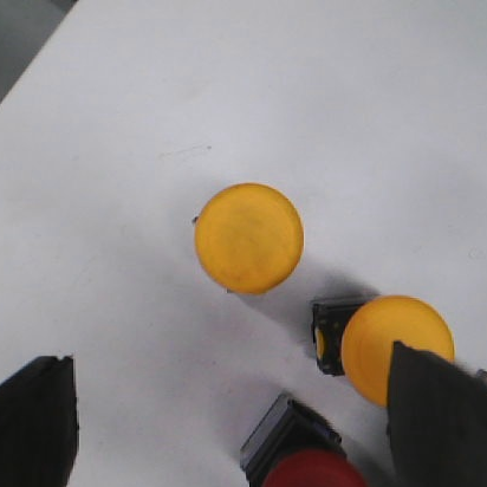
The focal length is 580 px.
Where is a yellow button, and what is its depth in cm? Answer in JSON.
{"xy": [250, 231], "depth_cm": 20.1}
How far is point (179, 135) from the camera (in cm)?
27.3
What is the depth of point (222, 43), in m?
0.276
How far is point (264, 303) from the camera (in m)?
0.272
